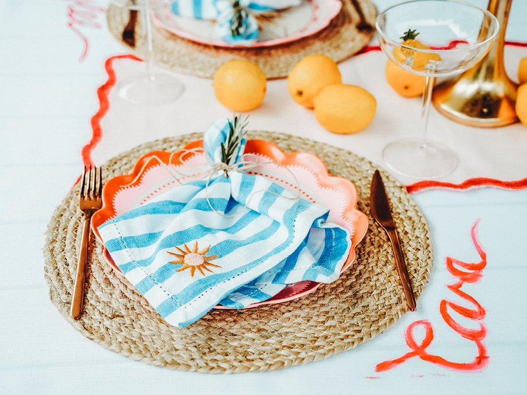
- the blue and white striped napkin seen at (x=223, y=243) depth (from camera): 69 centimetres
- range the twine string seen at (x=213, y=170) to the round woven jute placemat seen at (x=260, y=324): 17 centimetres
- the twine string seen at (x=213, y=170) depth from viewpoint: 76 centimetres
